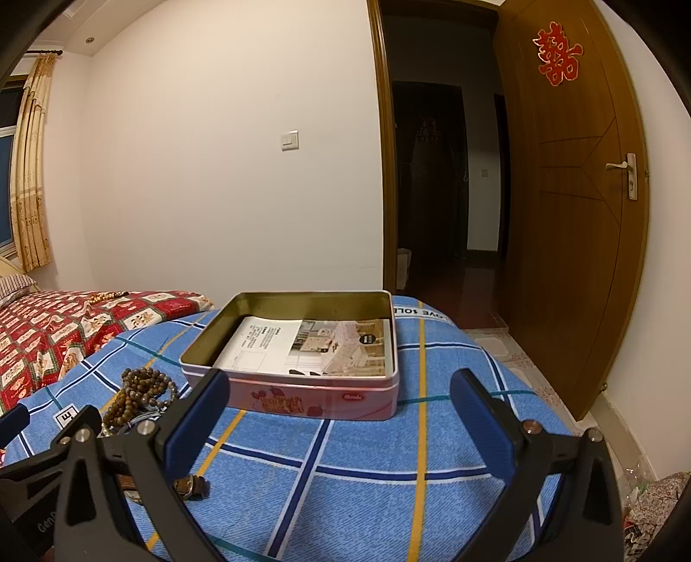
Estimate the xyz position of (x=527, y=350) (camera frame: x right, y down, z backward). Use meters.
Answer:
(0.998, 0.285, -1.111)

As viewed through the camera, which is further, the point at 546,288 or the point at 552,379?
the point at 546,288

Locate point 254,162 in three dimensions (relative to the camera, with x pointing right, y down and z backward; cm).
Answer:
(-41.5, -66.7, -115.7)

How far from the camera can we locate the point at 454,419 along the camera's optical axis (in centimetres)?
17.9

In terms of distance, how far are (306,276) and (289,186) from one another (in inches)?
18.54

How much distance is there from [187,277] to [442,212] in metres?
2.473

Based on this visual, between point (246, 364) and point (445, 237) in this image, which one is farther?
point (445, 237)

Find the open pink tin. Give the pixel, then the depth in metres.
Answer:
[302, 391], 0.191 metres

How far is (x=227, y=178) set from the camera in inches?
47.14

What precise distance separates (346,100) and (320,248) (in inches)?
29.84

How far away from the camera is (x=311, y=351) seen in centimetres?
28.8

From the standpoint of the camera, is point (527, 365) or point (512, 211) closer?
point (527, 365)

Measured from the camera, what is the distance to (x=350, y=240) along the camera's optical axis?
1277mm

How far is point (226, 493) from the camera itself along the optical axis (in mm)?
133

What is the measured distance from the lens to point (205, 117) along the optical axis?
1.063m

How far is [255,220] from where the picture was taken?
4.178 ft

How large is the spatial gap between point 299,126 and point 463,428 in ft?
4.311

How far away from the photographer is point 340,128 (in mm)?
1063

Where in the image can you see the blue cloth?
(345, 475)
